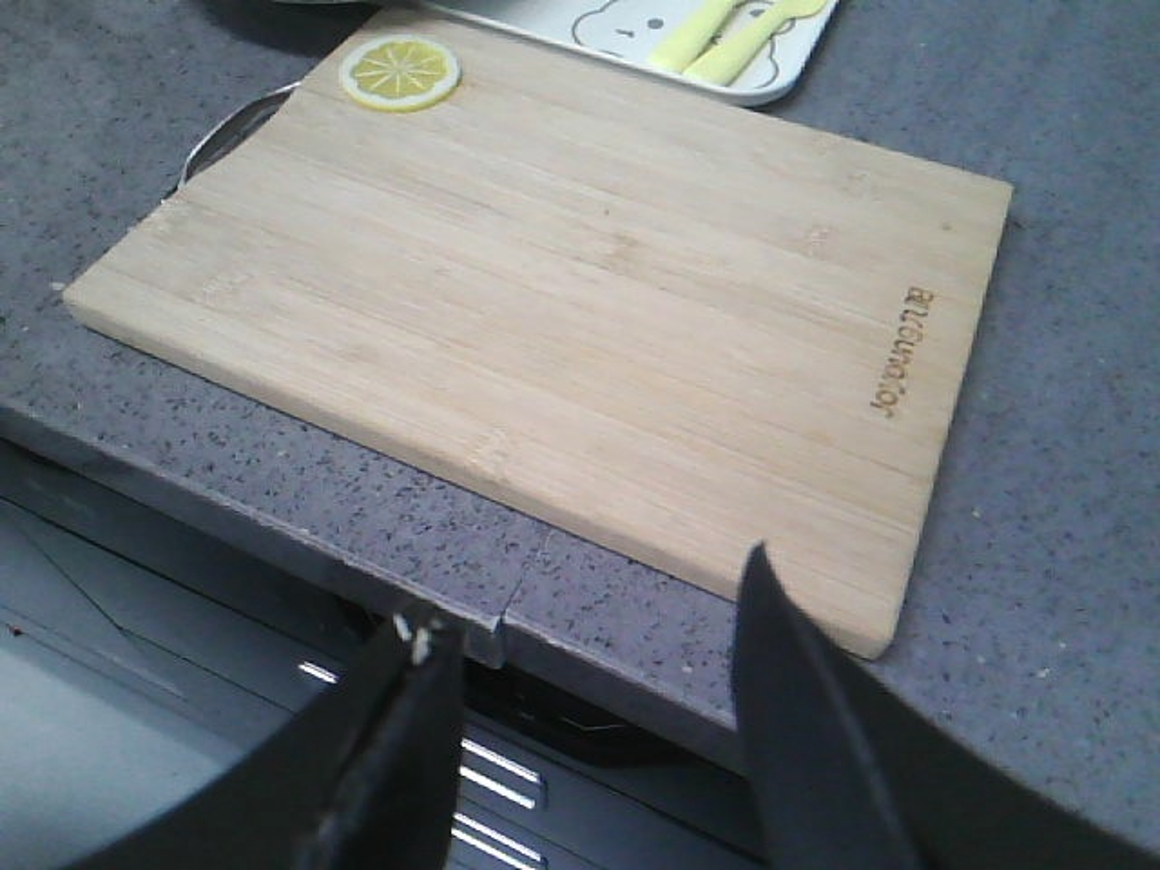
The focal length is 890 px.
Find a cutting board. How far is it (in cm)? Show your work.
Location: (666, 318)
Endpoints: (257, 134), (947, 425)
Span in the image = sqrt((947 - 257)**2 + (425 - 134)**2) = 749 px
Physical span ~ 31.6 cm
Distance = focal length * physical span / span in the image = 890 * 31.6 / 749 = 37.5 cm
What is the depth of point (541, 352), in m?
0.336
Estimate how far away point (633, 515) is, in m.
0.296
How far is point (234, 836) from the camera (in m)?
0.065
